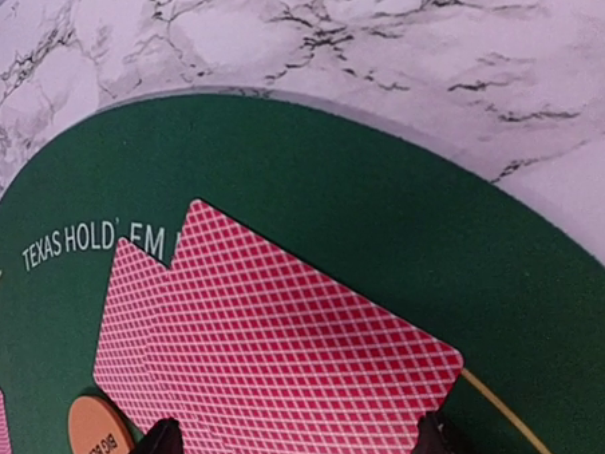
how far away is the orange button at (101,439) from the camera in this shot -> Roughly 160 millimeters.
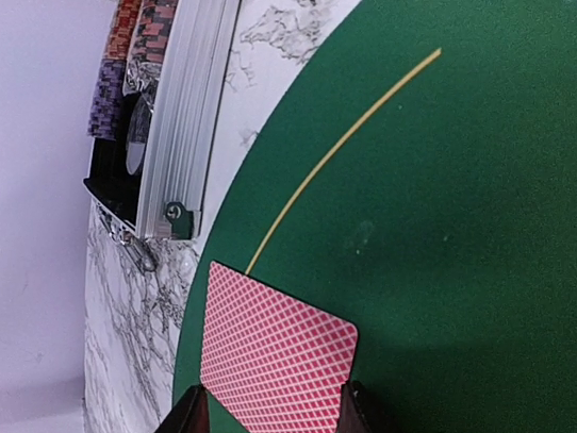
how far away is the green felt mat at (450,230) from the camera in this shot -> Roughly 79 millimeters.
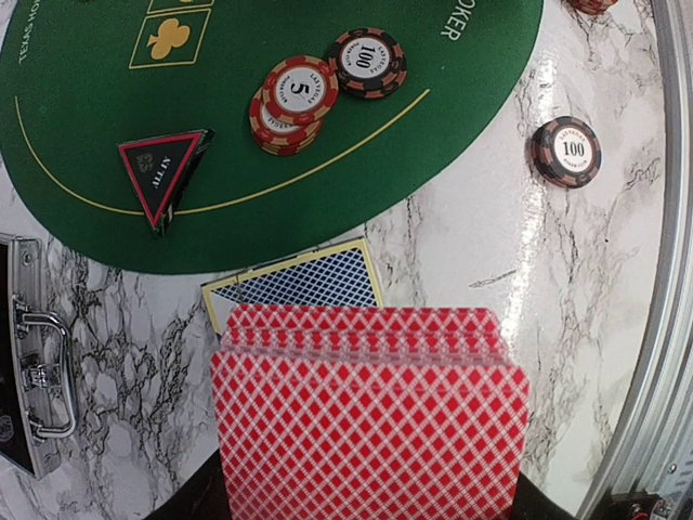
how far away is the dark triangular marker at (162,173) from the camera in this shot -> Roughly 187 millimeters.
